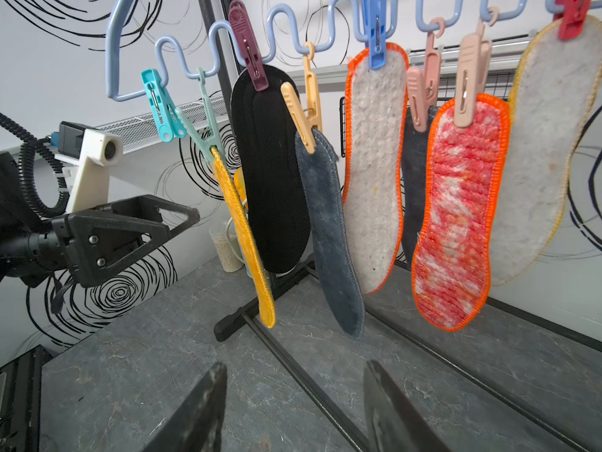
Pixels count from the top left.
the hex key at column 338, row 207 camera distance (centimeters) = no hex key in this image
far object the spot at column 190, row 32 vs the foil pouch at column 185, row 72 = not in the image
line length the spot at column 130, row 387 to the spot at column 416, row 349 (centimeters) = 53.0
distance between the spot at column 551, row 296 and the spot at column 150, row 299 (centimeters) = 87.5
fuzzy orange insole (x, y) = column 250, row 243
